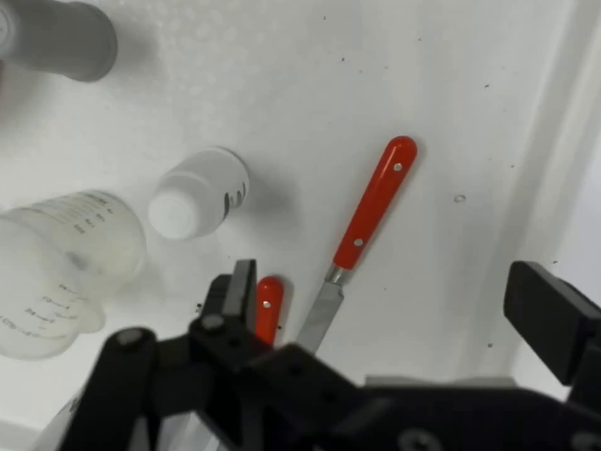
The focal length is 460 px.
Query: the spot at pixel (464,22) further from lens than the spot at pixel (515,423)
Result: Yes.
Query: What depth does the camera see the spot at pixel (128,196) at? Give it in centimeters.
Result: About 30.4 cm.
Query: Find the distance between the spot at pixel (302,25) and the camera. Give it in centimeters.
Result: About 25.7 cm.
Query: Depth estimate for the spot at pixel (362,130), please. Give it in centimeters.
Result: About 27.1 cm.
